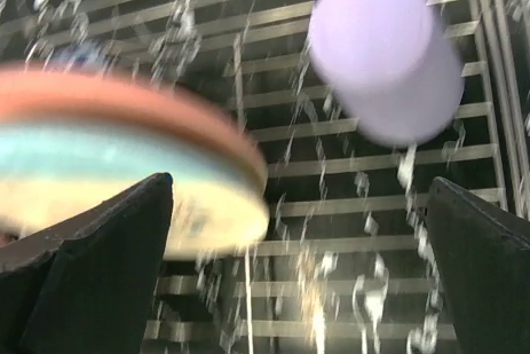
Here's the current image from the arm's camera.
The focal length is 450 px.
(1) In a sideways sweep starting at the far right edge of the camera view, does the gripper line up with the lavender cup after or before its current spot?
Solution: before
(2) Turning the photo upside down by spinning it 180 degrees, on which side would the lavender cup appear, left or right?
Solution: left
